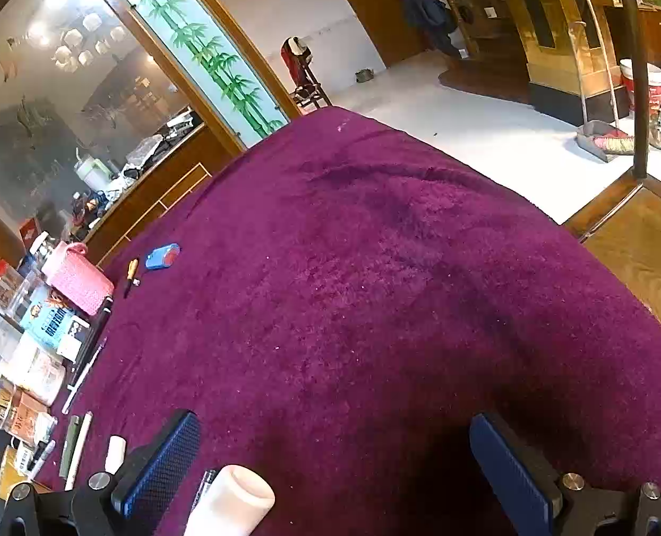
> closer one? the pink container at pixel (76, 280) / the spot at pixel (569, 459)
spot at pixel (569, 459)
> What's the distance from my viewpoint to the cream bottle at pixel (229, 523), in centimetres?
10
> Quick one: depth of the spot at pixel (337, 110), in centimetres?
52
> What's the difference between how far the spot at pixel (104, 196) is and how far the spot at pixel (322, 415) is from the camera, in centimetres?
91
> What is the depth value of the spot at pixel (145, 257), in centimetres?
51
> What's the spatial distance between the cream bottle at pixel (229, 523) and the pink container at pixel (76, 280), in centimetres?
54
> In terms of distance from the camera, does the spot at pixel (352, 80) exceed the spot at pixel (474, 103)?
yes
